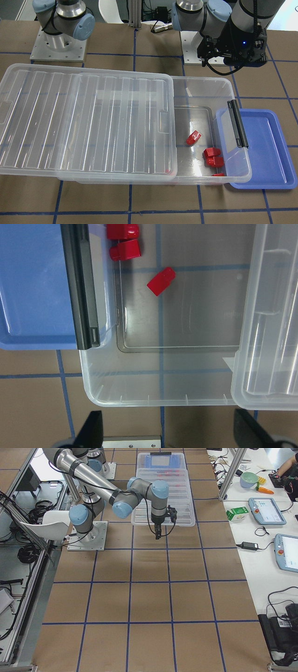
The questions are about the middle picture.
### Tell me how wide the blocks located at 161,280 is. Give it in centimeters. Round it. Digits only.
3

### The blocks located at 161,280 — real length, in centimeters? Round it. Digits only.
6

### Depth estimate for the blocks located at 161,280, please. Give it in centimeters. Round it. Digits only.
41

